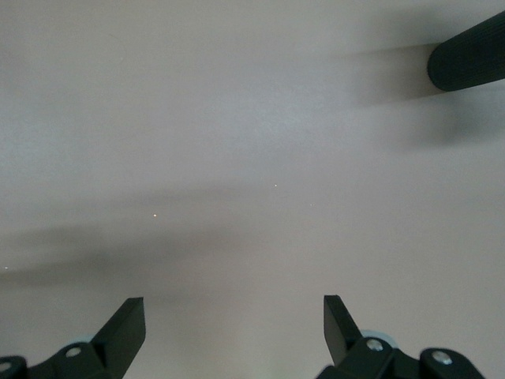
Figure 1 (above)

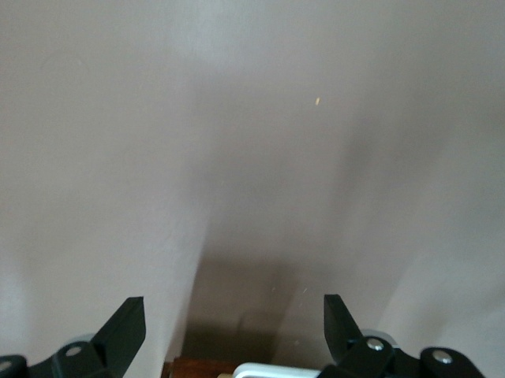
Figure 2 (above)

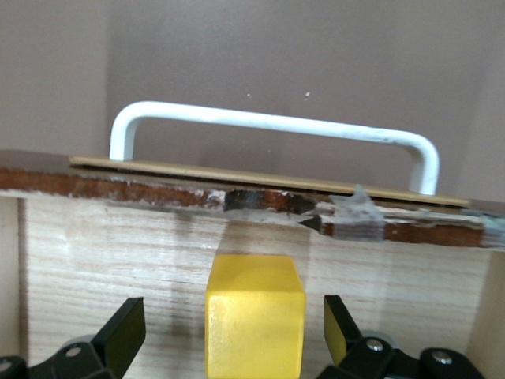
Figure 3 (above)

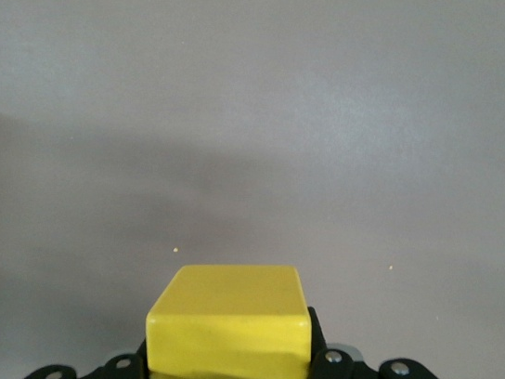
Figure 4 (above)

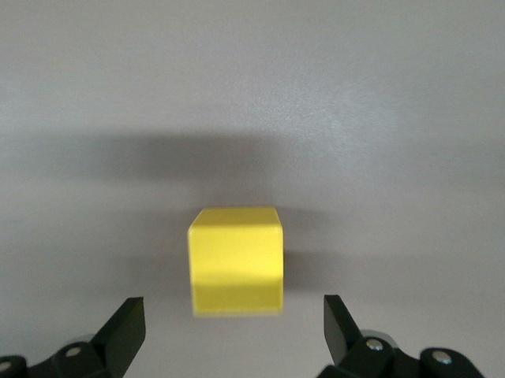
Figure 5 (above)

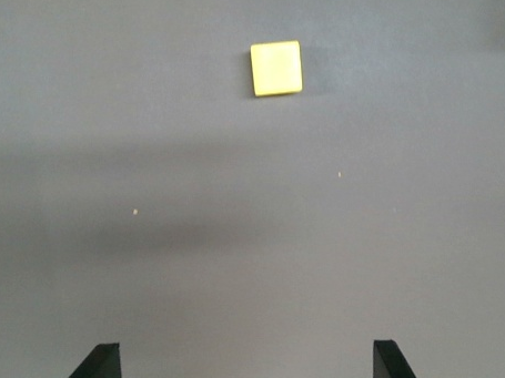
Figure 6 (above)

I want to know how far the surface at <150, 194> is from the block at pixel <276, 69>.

206 millimetres

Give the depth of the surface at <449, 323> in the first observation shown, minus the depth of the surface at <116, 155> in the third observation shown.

517 millimetres

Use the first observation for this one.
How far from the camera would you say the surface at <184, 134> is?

586 millimetres

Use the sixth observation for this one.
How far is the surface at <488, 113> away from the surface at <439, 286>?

221 millimetres

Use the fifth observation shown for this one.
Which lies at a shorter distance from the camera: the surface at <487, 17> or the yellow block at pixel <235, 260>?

the yellow block at pixel <235, 260>

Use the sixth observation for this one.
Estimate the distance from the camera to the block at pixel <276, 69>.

456 millimetres

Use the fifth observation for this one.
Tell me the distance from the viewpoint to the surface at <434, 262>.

208 millimetres

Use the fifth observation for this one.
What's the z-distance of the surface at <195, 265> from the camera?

155 millimetres

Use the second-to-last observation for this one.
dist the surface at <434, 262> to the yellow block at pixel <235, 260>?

144 millimetres

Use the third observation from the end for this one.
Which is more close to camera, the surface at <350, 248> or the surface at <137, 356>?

the surface at <137, 356>

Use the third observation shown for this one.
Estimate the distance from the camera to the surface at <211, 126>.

289 millimetres

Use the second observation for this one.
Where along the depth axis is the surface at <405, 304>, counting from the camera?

552 millimetres

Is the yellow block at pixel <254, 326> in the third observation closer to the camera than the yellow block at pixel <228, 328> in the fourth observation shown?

no

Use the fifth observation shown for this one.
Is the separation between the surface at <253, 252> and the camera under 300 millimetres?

yes

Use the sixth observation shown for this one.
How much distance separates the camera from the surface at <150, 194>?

513 millimetres

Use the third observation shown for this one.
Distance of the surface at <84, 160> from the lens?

144 millimetres

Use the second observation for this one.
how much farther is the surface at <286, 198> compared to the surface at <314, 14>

90 millimetres

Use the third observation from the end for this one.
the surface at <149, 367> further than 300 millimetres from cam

no

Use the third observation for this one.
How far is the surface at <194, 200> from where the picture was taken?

118 millimetres

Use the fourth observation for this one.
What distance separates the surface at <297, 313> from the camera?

107 millimetres

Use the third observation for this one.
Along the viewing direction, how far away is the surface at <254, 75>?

280 millimetres

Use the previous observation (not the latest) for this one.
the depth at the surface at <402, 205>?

201 millimetres

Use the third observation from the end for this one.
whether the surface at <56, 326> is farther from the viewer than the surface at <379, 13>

yes

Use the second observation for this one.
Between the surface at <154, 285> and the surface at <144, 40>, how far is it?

360 millimetres

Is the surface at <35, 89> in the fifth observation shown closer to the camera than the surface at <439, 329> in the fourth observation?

yes

